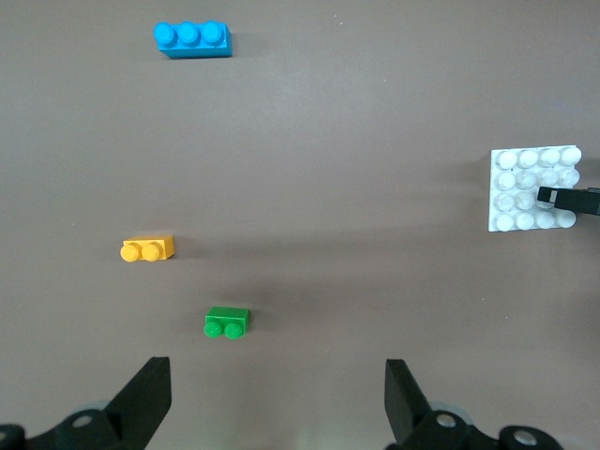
**Along the gripper's forward direction, how far do the fingertips have left to the green two-stud plastic brick in mm?**
391 millimeters.

**Along the gripper's forward direction, how far do the fingertips have left to the yellow block in mm?**
370 millimeters.

**Estimate the left/right move needed to align the gripper with the yellow block. [mm]**
Left 213 millimeters.

